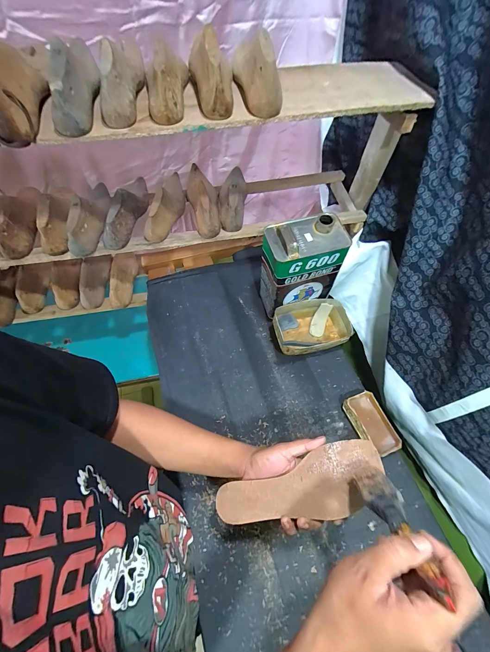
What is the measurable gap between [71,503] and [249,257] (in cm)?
73.0

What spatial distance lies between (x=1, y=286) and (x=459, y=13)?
1128 millimetres

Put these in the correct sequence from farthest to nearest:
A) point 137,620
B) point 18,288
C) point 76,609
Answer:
point 18,288, point 137,620, point 76,609

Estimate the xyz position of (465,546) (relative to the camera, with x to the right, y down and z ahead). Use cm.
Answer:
(59.8, 59.9, 74.1)

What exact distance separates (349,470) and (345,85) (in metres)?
0.66

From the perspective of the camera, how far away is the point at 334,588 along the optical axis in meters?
0.24

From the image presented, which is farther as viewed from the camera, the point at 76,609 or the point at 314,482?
the point at 314,482

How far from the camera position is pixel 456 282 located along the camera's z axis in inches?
21.12

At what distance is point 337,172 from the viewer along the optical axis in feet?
2.57

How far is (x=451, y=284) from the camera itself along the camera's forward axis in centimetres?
55.0

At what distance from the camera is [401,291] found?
663mm

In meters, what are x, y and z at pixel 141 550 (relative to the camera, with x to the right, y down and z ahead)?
(-0.106, 0.229, 0.279)

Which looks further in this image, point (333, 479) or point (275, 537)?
point (275, 537)

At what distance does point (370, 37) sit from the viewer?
0.65 meters

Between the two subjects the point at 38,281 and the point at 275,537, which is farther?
the point at 38,281

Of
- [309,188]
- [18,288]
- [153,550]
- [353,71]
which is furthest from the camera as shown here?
[309,188]

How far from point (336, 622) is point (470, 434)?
535mm

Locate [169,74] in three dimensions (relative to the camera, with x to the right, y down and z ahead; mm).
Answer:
(-116, -387, 420)

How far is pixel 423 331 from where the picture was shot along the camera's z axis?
24.96 inches

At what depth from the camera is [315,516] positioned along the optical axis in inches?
14.45

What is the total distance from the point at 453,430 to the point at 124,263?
3.045ft

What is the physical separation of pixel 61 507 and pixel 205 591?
1.347 ft

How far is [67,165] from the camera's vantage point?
33.51 inches
